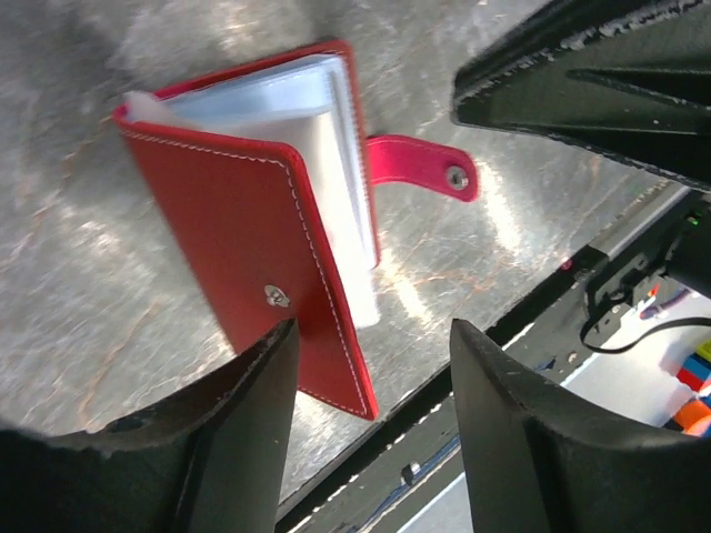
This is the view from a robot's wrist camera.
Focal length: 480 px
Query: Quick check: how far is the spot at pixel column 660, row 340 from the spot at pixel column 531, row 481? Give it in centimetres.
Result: 53.6 centimetres.
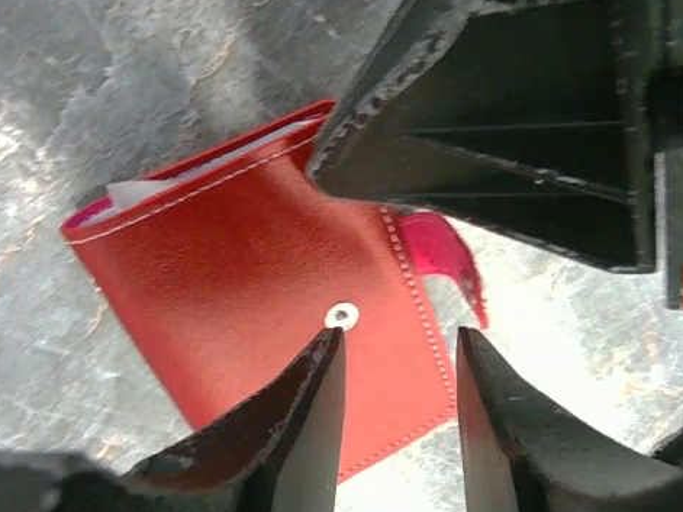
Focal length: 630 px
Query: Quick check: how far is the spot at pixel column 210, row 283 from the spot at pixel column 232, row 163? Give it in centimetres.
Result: 3.1 centimetres.
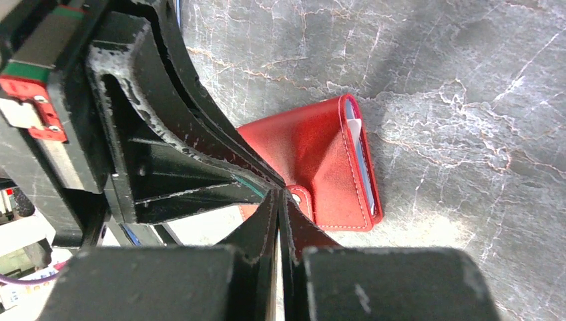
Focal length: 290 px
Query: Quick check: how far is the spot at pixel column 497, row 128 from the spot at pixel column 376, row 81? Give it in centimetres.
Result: 5.8 centimetres.
